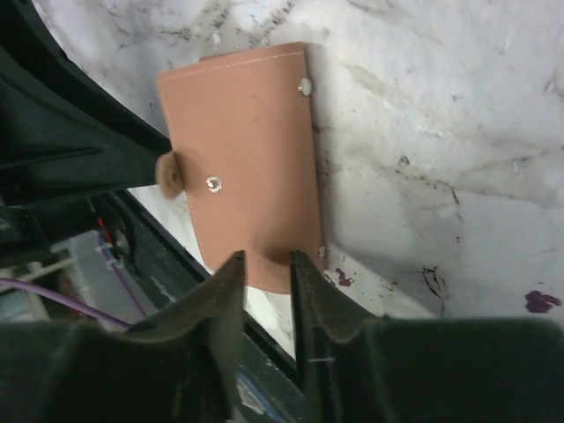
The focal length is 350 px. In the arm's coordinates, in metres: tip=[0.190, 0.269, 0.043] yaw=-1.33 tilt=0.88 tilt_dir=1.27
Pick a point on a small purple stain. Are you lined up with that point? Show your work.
Small purple stain: pixel (539, 303)
Where the gripper would land if lowered vertically: (279, 254)
Error right in the image ~ 0.090 m
Error up in the image ~ 0.010 m, after correcting for the viewing angle (in raw pixels, the point is below the landing spot)
Image right, in the arm's axes = (cos(yaw), sin(yaw)) = (cos(-1.33), sin(-1.33)) = (0.238, -0.971)
Image up, in the arm's axes = (-sin(yaw), cos(yaw)) = (0.971, 0.238)
Move = error right * image right + error up * image up = 0.090 * (0.238, -0.971) + 0.010 * (0.971, 0.238) = (0.031, -0.085) m
Goal = tip + move = (0.190, 0.269) + (0.031, -0.085) = (0.221, 0.184) m
Distance to move = sqrt(0.031**2 + (-0.085)**2) = 0.090 m
Lined up (within 0.02 m)? 0.090 >= 0.02, so no
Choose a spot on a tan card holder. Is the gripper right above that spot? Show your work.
Tan card holder: pixel (235, 107)
Where the gripper would land if lowered vertically: (279, 254)
Error right in the image ~ -0.020 m
Error up in the image ~ 0.061 m
Image right, in the arm's axes = (cos(yaw), sin(yaw)) = (cos(-1.33), sin(-1.33)) = (0.238, -0.971)
Image up, in the arm's axes = (-sin(yaw), cos(yaw)) = (0.971, 0.238)
Move = error right * image right + error up * image up = -0.020 * (0.238, -0.971) + 0.061 * (0.971, 0.238) = (0.054, 0.034) m
Goal = tip + move = (0.190, 0.269) + (0.054, 0.034) = (0.244, 0.303) m
Distance to move = sqrt(0.054**2 + 0.034**2) = 0.064 m
Lined up (within 0.02 m)? 0.064 >= 0.02, so no
